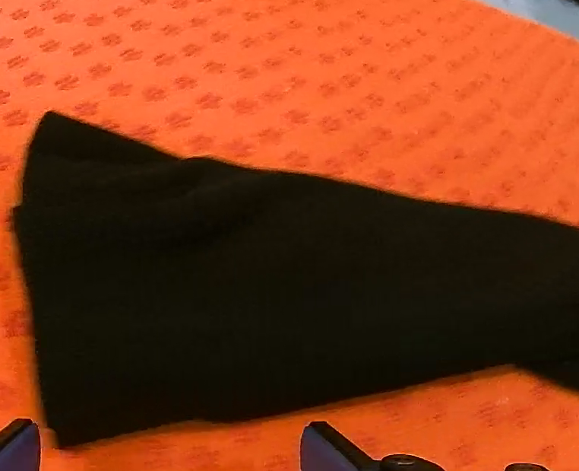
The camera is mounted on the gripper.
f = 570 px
The depth at the point at (x=182, y=348) is 19.1 centimeters.
The point at (x=133, y=237) has a depth from the camera of 20.5 centimeters.
The point at (x=323, y=213) sits 23.6 centimeters from the camera.
